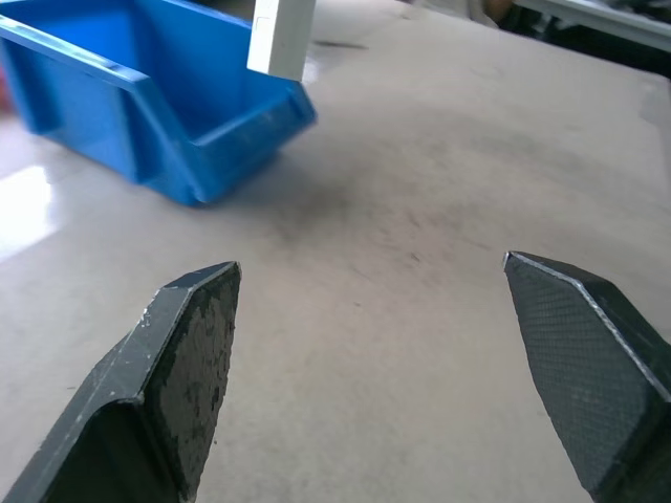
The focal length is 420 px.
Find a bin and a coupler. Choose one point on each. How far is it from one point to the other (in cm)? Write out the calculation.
Bin: pixel (135, 115), depth ≈ 18.4 cm
Coupler: pixel (282, 37), depth ≈ 18.9 cm
Offset in the image plane ≈ 7.5 cm
Depth offset = 18.9 − 18.4 = 0.5 cm
Distance = √(offset in the image plane² + depth offset²) = √(7.5² + 0.5²) = 7.5 cm
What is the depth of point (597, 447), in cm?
6.8
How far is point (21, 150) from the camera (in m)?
0.235
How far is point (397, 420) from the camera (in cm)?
15.0
